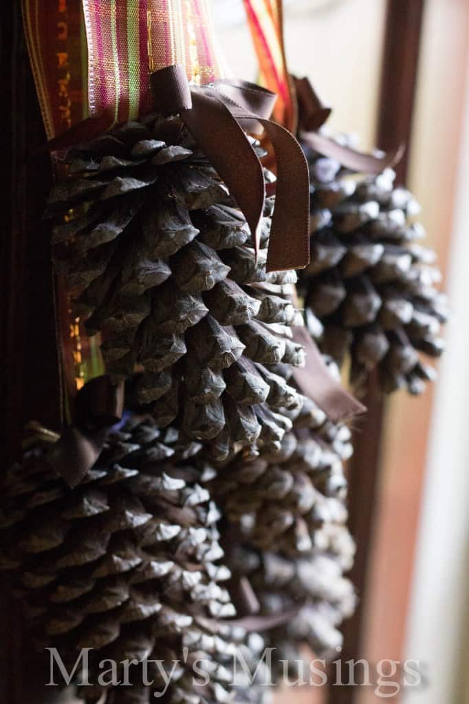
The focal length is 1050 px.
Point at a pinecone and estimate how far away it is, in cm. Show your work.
Location: (176, 282)
Opposite edges: (103, 136), (258, 443)
Apparent span = sqrt((258 - 103)**2 + (443 - 136)**2) = 344 px
Actual span ~ 12.4 cm
Depth = focal length * actual span / apparent span = 1050 * 12.4 / 344 = 37.8 cm
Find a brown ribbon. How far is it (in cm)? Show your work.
Location: (234, 154)
Opposite edges: (151, 82), (308, 217)
Apparent span = sqrt((308 - 151)**2 + (217 - 82)**2) = 207 px
Actual span ~ 7.5 cm
Depth = focal length * actual span / apparent span = 1050 * 7.5 / 207 = 38.0 cm
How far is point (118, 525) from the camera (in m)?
0.42
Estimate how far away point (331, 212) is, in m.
0.47
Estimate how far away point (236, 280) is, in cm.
38.0
